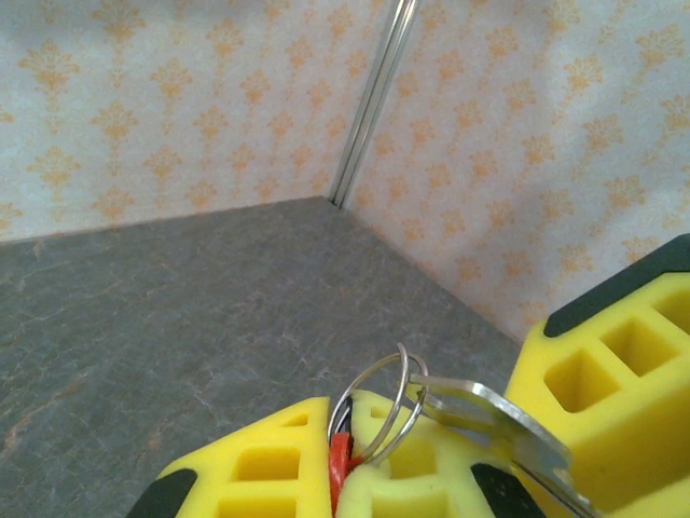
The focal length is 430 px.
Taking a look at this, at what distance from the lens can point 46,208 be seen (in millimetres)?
557

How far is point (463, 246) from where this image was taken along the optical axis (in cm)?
81.7

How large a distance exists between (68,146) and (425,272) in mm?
653

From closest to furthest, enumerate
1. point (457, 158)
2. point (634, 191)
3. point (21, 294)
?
point (21, 294)
point (634, 191)
point (457, 158)

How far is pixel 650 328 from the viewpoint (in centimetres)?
7.7

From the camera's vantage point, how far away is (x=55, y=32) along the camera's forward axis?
461 millimetres

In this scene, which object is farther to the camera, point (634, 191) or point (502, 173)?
point (502, 173)

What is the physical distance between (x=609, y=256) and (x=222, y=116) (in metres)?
0.644

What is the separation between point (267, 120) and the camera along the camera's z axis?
2.408ft

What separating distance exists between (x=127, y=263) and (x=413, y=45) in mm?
631

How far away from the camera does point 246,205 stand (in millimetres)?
811

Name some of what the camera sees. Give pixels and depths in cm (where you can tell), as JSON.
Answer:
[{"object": "thin silver wire keyring", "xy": [380, 414]}, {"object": "flat silver metal key", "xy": [491, 419], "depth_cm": 6.3}]

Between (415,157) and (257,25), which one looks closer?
(257,25)

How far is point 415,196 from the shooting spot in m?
0.863

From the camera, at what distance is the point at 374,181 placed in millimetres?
924

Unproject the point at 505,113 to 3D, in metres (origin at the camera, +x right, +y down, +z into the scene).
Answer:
(0.280, -0.247, 0.714)

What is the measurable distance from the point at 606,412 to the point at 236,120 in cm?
70.3

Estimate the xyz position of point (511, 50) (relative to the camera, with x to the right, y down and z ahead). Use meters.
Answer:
(0.280, -0.342, 0.686)
